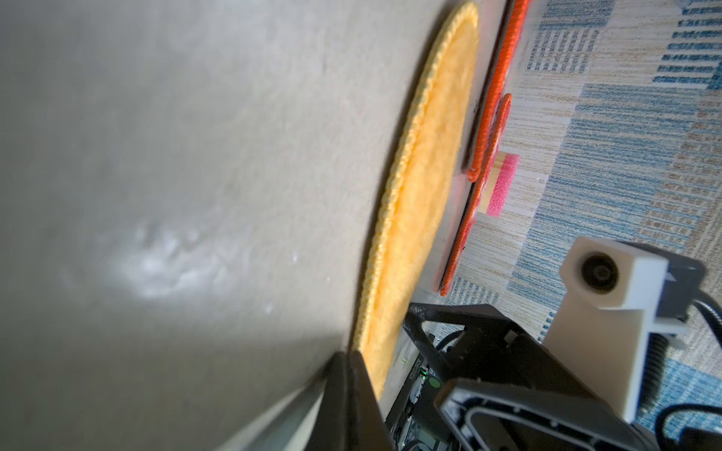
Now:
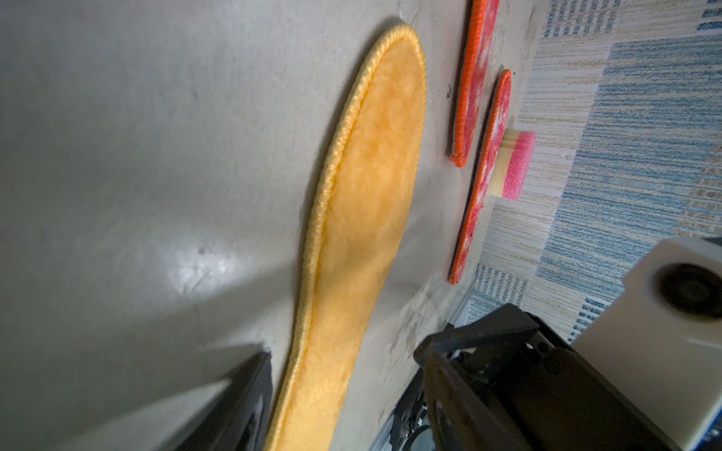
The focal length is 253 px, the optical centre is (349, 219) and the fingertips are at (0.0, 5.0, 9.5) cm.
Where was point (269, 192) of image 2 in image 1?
[354, 190]
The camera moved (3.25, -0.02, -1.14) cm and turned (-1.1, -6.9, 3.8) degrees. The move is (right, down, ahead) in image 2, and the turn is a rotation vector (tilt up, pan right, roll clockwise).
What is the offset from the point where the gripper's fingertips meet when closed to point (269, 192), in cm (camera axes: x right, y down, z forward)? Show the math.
Match in image 1: (354, 190)
Lens distortion: small
Without the rotation = (354, 190) rotated by (1.1, 6.9, -3.8) degrees = (383, 183)
Shift in x = 383 - 269 = 114 px
Pixels from centre = 383 - 349 = 34 px
Depth = (focal length * move right - pixels from centre * move ahead) / shift = (253 * 3.25 - 34 * (-1.14)) / 114 = (822.25 - (-38.76)) / 114 = 861.01 / 114 = 7.6 cm
Right of the camera = (x - centre x) * depth / focal length = (269 - 349) * 7.6 / 253 = -2.4 cm
Down from the camera = (y - centre y) * depth / focal length = (192 - 219) * 7.6 / 253 = -0.8 cm
From the fingertips = (right, down, depth) - fingertips = (-2.4, -0.8, 7.6) - (0.0, 5.0, 9.5) = (-2.4, -5.8, -1.9) cm
Between the fingers? no
